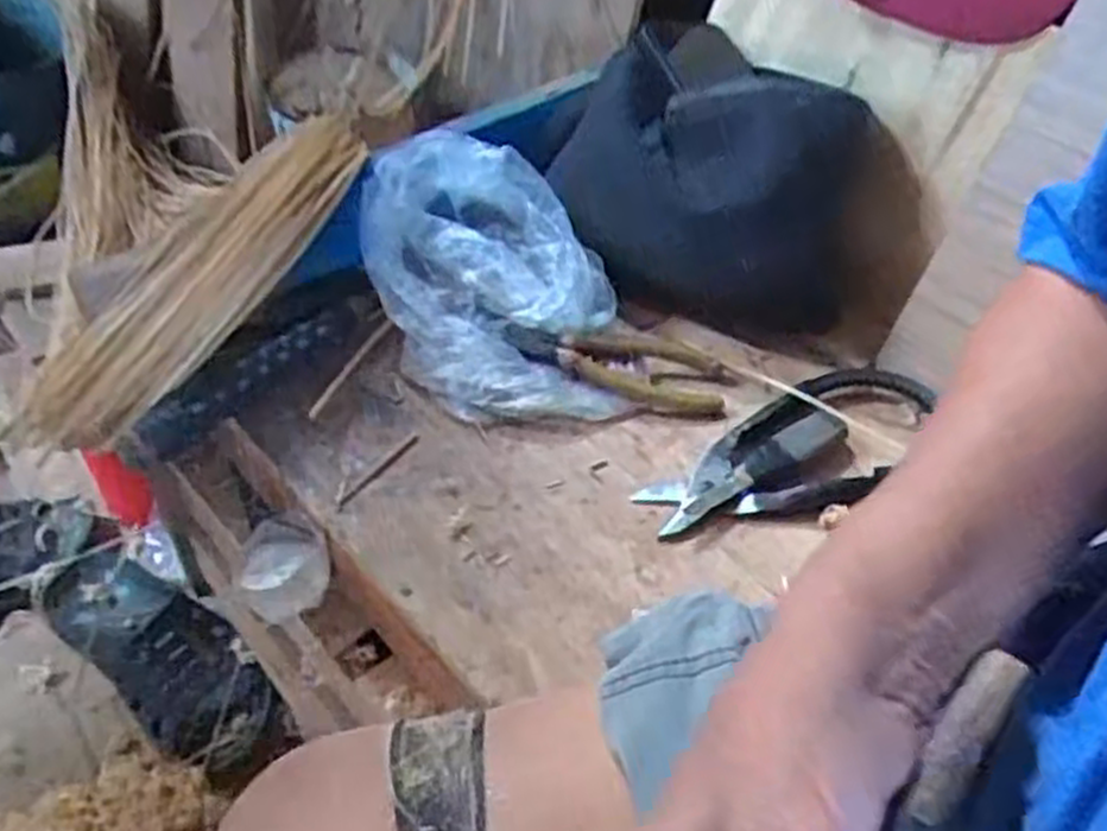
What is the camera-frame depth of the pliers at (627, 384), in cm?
61.7
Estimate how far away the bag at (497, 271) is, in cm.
61.9
